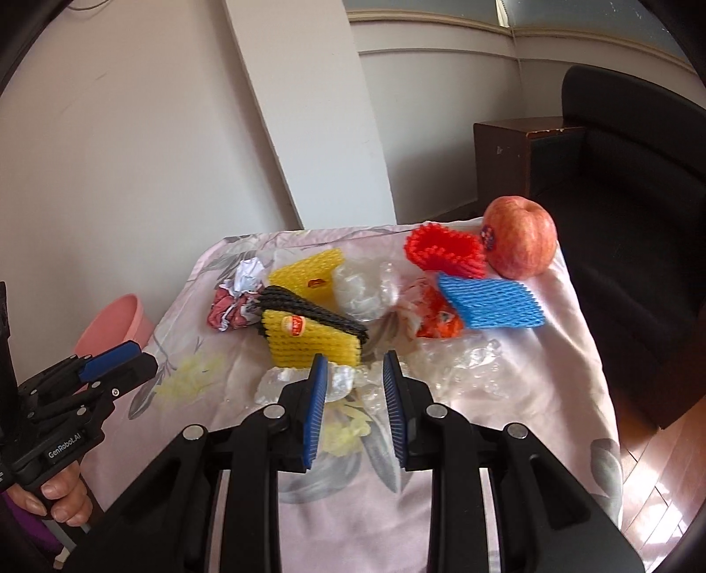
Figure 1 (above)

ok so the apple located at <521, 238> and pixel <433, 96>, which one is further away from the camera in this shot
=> pixel <433, 96>
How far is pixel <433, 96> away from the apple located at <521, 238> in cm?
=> 96.7
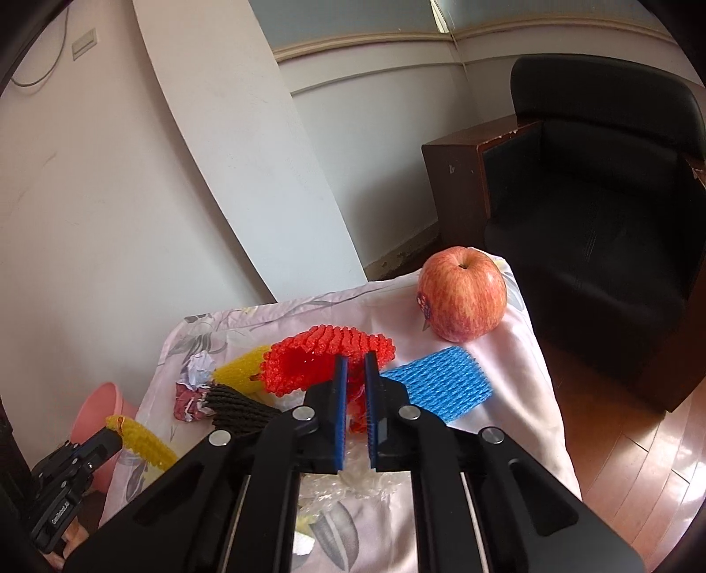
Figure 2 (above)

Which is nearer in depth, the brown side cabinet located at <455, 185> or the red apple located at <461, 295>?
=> red apple
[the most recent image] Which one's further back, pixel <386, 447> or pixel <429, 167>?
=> pixel <429, 167>
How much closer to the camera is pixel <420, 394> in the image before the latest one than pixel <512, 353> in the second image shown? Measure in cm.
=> 10.2
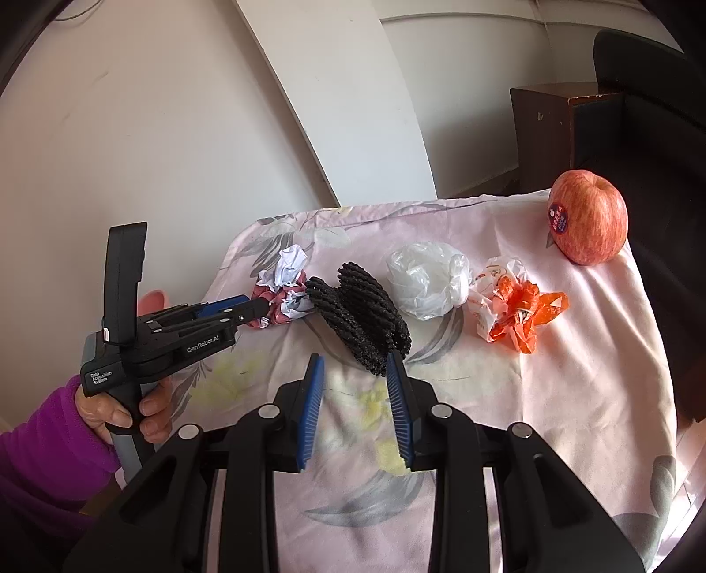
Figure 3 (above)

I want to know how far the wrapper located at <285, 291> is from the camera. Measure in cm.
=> 24.5
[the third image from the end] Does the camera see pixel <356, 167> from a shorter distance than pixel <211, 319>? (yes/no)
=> No.
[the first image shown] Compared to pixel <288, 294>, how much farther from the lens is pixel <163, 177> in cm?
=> 32.5
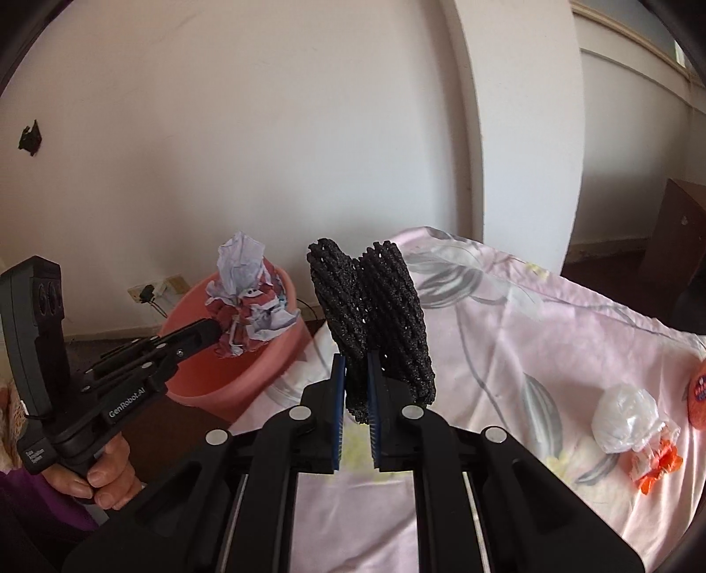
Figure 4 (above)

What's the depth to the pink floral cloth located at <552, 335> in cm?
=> 21.3
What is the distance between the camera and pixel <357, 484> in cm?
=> 17.0
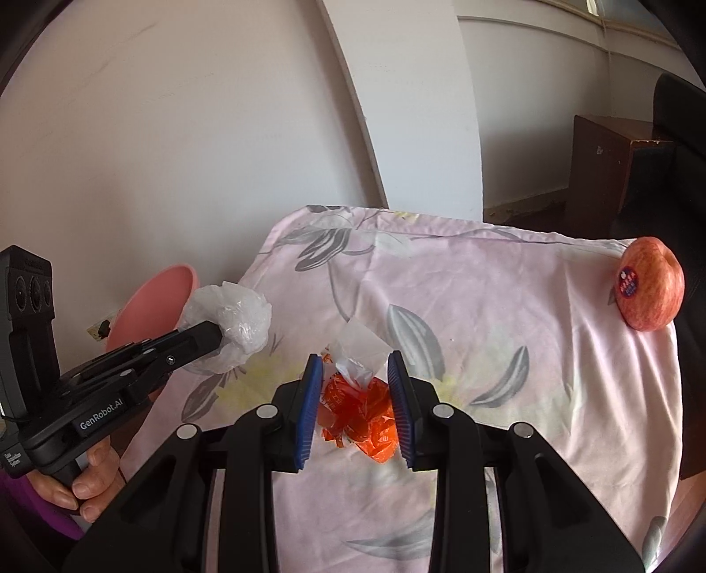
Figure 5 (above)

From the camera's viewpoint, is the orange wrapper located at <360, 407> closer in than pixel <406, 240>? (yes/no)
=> Yes.
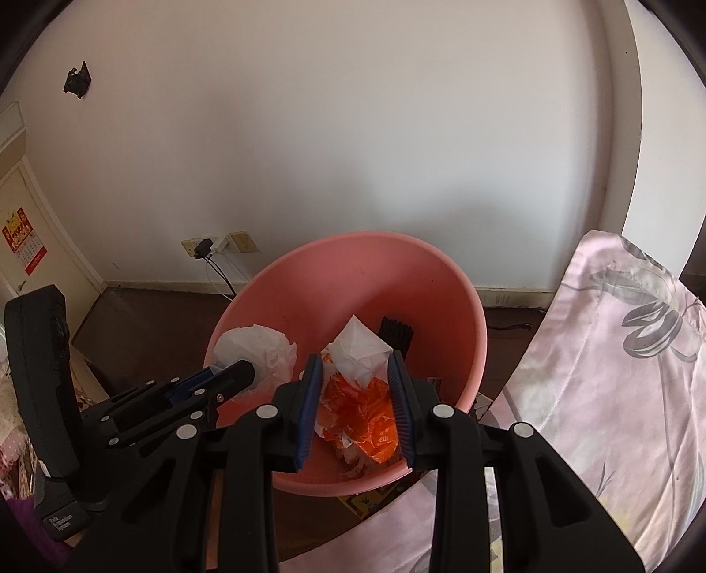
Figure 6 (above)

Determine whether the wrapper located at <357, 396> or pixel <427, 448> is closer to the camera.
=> pixel <427, 448>
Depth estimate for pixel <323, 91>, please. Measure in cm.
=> 42.8
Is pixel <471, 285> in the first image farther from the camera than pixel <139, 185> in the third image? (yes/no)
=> No.
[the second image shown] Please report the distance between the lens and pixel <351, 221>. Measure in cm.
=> 101.5
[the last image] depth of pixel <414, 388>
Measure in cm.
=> 9.2
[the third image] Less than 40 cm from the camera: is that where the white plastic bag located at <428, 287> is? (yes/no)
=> Yes.
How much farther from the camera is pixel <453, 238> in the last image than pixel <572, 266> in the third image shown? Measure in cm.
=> 44.3
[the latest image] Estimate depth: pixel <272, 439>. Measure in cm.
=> 7.0
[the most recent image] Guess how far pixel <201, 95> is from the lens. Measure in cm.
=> 46.4
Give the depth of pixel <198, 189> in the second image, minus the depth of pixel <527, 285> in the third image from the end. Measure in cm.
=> 34.5
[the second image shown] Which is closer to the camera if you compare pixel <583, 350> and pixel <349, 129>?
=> pixel <583, 350>
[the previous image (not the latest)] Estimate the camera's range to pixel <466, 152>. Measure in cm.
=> 55.9
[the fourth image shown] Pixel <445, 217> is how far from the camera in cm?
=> 66.9
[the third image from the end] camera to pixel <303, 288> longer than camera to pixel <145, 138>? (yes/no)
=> Yes.
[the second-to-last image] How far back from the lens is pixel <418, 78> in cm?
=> 42.7
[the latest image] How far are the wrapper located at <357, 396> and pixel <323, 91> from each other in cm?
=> 54.3
